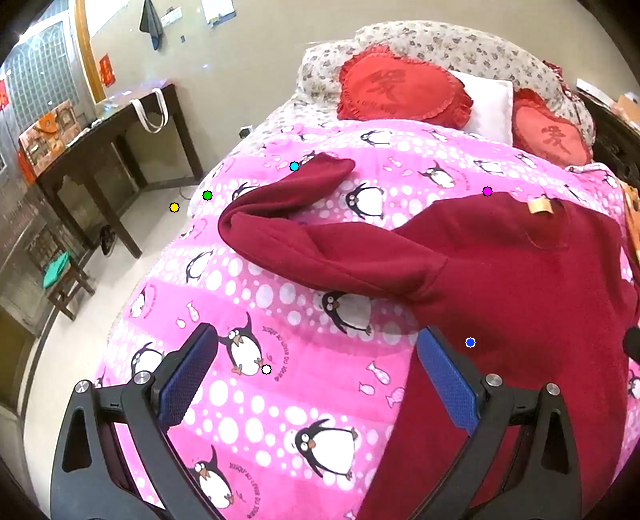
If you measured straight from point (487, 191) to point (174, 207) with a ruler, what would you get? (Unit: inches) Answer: 66.7 inches
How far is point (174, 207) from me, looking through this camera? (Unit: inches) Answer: 56.6 inches
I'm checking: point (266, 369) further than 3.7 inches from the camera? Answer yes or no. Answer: yes
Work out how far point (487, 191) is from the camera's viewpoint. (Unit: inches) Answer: 10.3 inches
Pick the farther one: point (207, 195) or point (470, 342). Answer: point (207, 195)
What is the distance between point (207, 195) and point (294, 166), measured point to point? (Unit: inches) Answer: 6.5 inches
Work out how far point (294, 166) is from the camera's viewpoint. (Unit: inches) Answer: 13.8 inches
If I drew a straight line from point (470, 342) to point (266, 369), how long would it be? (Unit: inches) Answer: 7.1 inches
